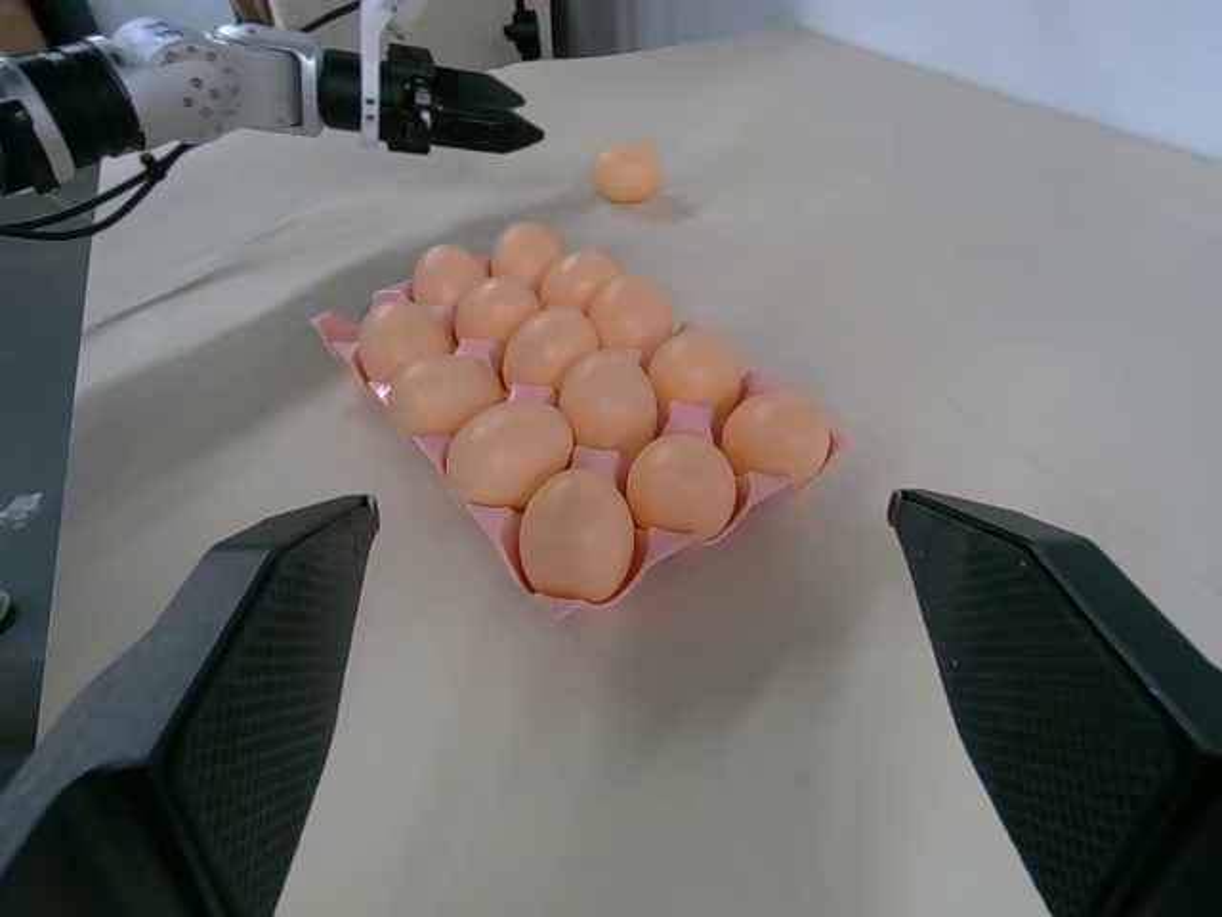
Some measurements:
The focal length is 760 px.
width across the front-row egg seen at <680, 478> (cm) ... 4
